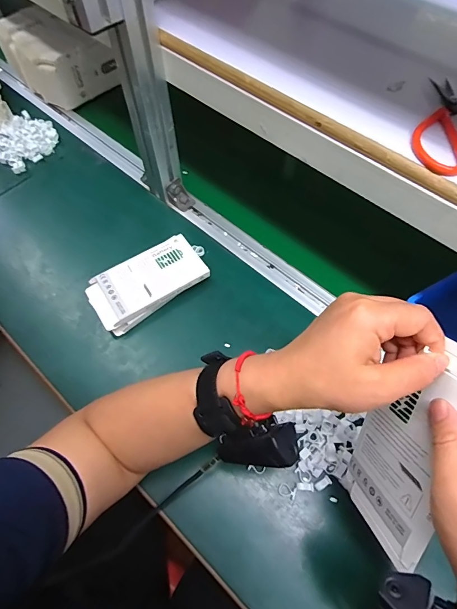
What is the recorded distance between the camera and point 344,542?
1.202 feet

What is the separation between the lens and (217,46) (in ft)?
1.691

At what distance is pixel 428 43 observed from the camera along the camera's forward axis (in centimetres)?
55.1

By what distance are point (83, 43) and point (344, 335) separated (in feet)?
2.234

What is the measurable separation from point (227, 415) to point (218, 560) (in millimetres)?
190

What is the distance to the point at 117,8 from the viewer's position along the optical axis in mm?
347

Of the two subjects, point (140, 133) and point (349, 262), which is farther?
point (349, 262)

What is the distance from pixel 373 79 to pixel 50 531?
0.738m

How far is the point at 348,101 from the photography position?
0.629 metres

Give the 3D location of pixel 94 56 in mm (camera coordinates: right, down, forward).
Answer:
(-239, -443, 641)

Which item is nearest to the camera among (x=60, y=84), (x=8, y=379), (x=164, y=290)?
(x=164, y=290)

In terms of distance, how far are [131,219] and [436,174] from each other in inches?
16.14

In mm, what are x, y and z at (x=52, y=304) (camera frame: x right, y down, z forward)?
(-237, 0, 486)

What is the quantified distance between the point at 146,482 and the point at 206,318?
211mm

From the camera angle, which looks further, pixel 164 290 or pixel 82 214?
pixel 82 214

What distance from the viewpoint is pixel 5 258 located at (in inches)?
20.45

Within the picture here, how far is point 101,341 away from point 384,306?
0.354 meters

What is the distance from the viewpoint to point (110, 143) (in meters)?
0.682

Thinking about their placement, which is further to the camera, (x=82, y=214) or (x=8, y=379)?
(x=8, y=379)

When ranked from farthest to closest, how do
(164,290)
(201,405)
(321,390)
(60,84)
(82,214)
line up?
1. (60,84)
2. (82,214)
3. (164,290)
4. (201,405)
5. (321,390)

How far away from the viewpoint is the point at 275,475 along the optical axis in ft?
1.284

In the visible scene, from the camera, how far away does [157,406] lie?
1.021ft

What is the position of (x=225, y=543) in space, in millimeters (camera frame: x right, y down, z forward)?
(-3, 242, 364)
